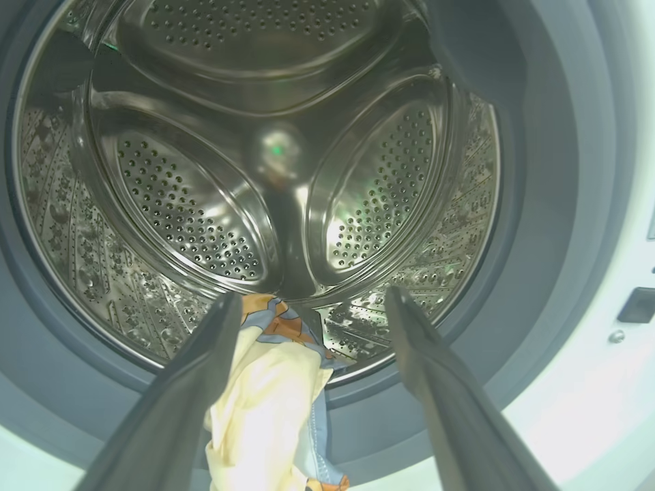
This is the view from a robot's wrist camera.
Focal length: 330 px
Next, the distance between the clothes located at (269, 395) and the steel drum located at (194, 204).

0.365 m

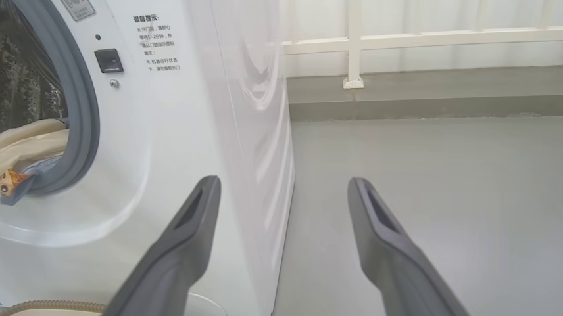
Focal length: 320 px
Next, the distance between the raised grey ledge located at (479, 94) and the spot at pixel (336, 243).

0.766 m

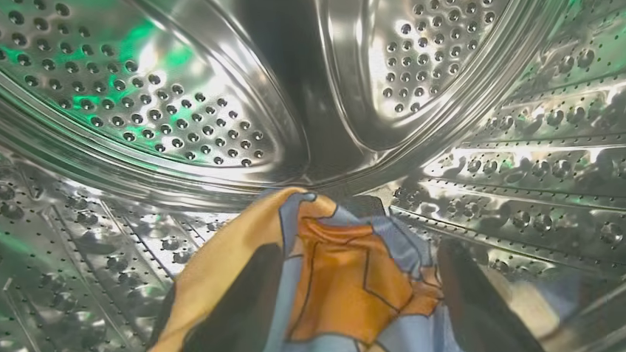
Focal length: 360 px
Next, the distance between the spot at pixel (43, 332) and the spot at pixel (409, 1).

0.364 m

